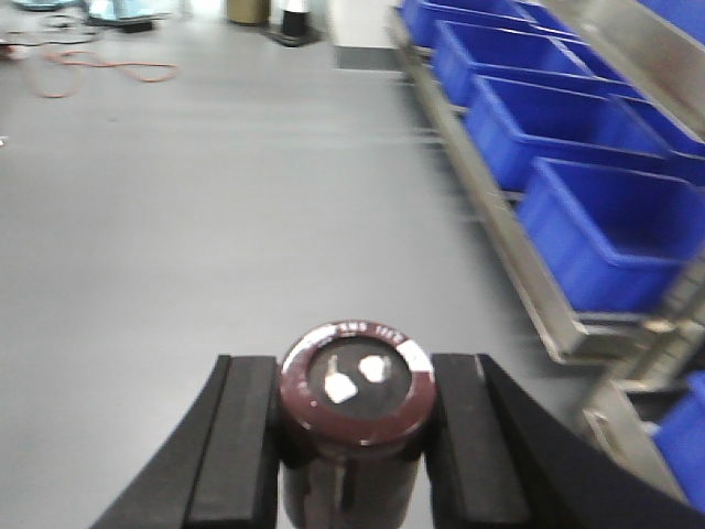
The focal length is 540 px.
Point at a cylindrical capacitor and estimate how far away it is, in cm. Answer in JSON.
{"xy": [356, 386], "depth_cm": 11.2}
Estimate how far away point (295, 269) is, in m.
1.62
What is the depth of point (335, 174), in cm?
201.3
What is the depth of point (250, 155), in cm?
204.6
